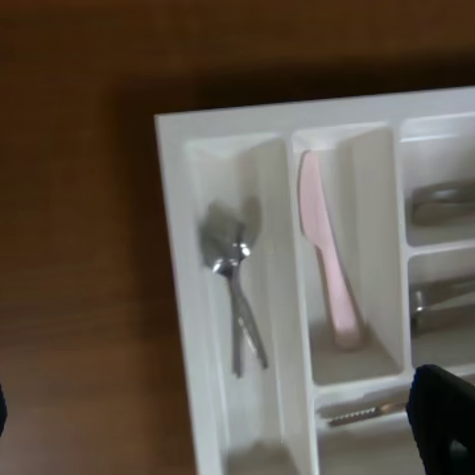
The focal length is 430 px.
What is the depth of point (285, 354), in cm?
35.9
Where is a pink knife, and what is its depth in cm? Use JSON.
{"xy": [312, 197], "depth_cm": 36.5}
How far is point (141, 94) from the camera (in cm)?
34.7
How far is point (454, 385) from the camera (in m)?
0.080
